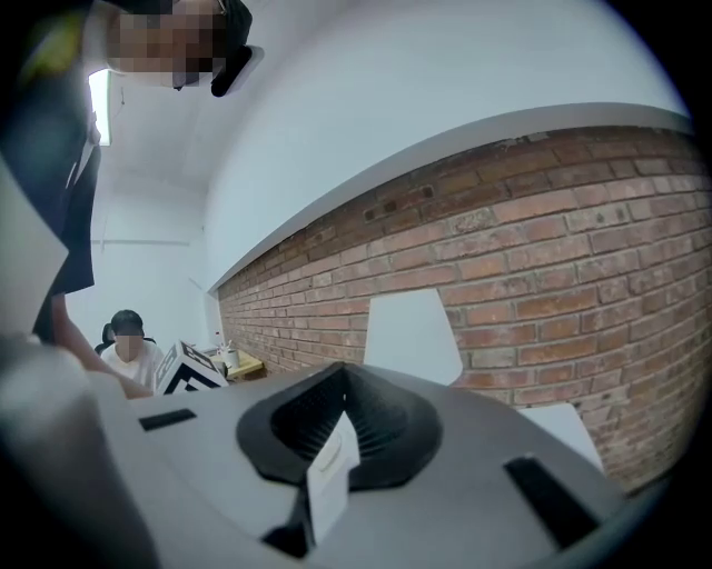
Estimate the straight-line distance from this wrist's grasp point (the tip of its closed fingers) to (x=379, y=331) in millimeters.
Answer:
212

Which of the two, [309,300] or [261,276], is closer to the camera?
[309,300]

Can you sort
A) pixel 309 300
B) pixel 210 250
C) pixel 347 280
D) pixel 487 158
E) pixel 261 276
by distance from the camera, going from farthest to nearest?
pixel 210 250, pixel 261 276, pixel 309 300, pixel 347 280, pixel 487 158

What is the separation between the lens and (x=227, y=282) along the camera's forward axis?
1.465 m

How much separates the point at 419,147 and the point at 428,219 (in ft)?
0.608

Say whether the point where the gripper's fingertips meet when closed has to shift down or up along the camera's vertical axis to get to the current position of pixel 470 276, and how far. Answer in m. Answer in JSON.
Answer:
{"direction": "up", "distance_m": 0.071}

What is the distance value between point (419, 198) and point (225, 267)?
1.299 m

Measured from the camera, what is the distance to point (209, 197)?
161.0 cm

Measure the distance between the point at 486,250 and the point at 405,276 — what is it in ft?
0.730

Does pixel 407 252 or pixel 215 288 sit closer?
pixel 407 252

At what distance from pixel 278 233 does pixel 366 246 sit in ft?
1.264

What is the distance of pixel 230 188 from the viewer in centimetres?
102.4

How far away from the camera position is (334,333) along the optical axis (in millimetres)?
635

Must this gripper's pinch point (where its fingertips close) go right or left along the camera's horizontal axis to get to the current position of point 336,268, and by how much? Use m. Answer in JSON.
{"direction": "left", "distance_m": 0.058}

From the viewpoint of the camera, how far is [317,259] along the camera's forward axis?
0.673 m

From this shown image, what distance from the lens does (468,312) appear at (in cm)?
37.1

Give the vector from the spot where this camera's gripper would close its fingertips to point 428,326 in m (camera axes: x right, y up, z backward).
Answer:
(0.138, -0.022, -0.171)

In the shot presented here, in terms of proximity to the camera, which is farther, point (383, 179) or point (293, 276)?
point (293, 276)

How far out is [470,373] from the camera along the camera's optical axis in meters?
0.362

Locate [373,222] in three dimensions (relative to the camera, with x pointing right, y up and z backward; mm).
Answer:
(61, 195, -520)

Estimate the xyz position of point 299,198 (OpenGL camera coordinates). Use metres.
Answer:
(-0.181, 0.285, -0.514)

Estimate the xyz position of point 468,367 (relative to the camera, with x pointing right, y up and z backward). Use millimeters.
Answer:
(300, -219, -365)

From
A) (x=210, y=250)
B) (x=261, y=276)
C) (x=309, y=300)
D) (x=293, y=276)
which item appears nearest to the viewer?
(x=309, y=300)

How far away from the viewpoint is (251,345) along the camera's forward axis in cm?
114.6

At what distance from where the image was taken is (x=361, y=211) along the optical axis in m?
0.543

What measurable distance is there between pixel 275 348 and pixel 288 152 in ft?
3.316

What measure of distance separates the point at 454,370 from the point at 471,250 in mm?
283
